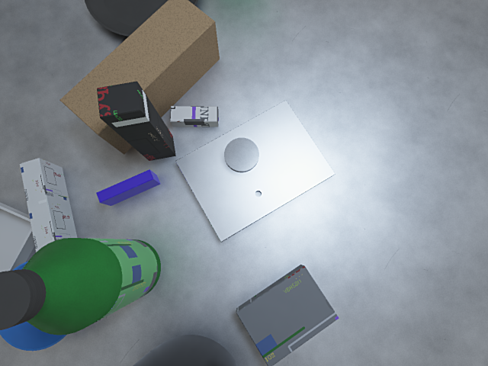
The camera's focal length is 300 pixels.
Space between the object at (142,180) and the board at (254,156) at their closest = 0.029m
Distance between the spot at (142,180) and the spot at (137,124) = 0.086m
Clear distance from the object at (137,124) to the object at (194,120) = 0.012m
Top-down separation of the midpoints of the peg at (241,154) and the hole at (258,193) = 0.051m
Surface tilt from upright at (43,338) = 38°
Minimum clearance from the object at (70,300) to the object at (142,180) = 0.046m
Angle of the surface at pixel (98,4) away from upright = 69°
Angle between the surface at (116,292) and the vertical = 0°
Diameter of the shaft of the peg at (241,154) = 0.042m
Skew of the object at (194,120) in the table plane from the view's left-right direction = 0°
